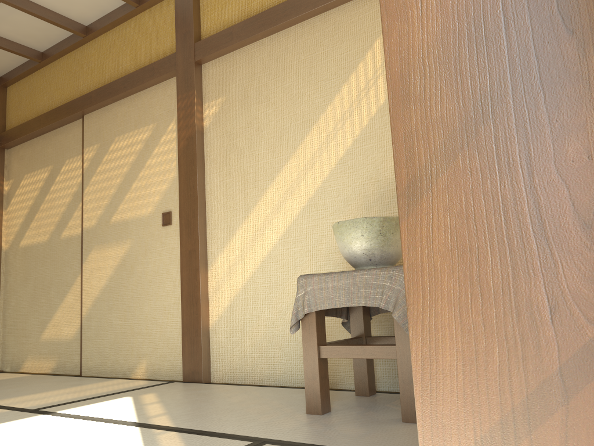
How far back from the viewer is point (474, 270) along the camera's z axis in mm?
423

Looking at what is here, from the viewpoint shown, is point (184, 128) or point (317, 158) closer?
point (317, 158)

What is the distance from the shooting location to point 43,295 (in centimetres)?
470

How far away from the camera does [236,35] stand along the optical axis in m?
3.47

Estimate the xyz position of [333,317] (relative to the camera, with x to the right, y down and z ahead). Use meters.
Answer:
(0.21, 0.54, 2.91)

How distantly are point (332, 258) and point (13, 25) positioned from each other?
3615 mm

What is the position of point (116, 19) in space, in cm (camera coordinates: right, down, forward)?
(-150, -169, 429)

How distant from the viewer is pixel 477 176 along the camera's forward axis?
0.43 metres

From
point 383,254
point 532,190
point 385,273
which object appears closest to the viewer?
point 532,190

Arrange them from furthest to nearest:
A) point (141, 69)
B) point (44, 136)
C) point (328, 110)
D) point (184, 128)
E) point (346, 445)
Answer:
point (44, 136), point (141, 69), point (184, 128), point (328, 110), point (346, 445)

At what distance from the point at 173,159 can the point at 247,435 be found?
2412 mm

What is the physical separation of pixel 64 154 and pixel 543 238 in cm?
495

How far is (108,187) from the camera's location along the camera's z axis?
4252mm

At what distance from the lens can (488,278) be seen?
0.42 metres

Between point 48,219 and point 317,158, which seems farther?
point 48,219

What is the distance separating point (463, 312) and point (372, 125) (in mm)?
2561

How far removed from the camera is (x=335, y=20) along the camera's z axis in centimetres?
311

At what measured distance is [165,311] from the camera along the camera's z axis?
3715 mm

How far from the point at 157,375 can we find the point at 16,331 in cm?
206

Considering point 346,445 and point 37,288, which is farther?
point 37,288

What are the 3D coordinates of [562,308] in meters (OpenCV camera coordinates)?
(0.20, 0.06, 0.38)

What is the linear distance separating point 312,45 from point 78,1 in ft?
7.31

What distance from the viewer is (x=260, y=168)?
3.33 meters
